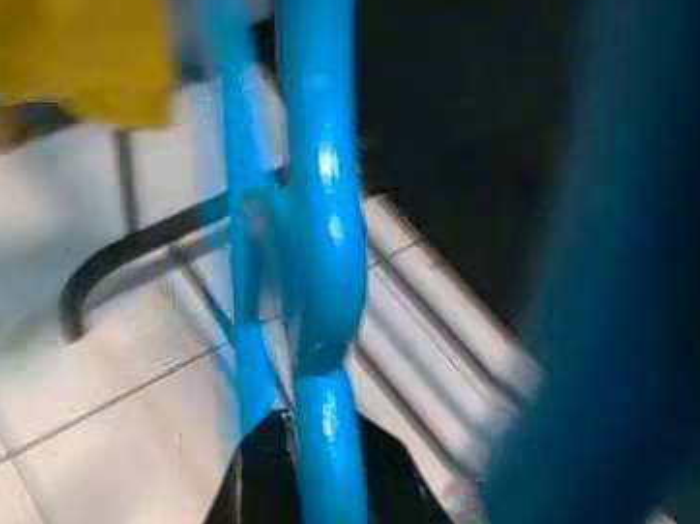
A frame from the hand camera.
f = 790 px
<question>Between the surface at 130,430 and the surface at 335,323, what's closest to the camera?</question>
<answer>surface at 335,323</answer>
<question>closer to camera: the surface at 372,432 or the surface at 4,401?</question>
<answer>surface at 372,432</answer>
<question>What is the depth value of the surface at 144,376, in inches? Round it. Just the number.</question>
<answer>38</answer>
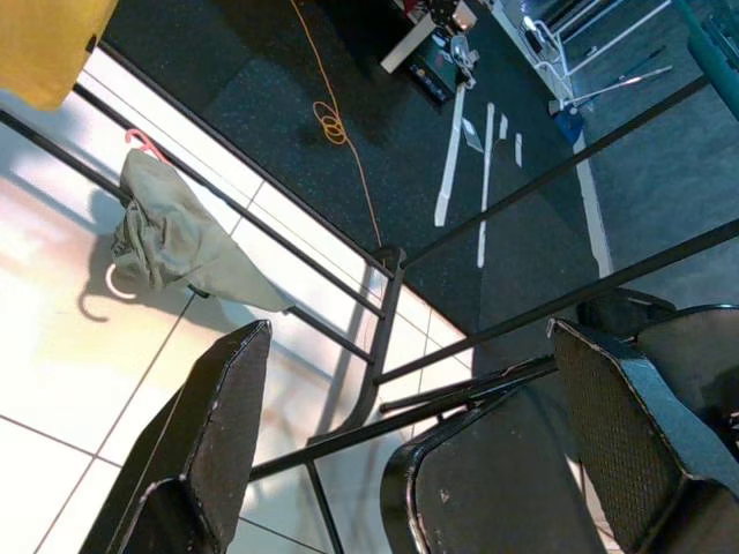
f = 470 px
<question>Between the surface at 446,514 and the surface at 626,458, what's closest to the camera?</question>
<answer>surface at 626,458</answer>
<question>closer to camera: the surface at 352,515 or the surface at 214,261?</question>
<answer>surface at 214,261</answer>
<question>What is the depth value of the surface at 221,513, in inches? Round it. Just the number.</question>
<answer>3</answer>
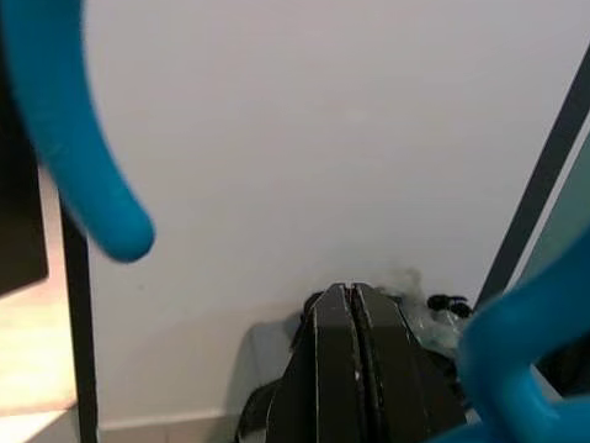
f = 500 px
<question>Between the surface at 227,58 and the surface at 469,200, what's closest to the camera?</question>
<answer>surface at 227,58</answer>
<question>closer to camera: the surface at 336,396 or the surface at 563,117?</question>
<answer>surface at 336,396</answer>
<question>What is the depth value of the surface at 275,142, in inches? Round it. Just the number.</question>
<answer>27</answer>
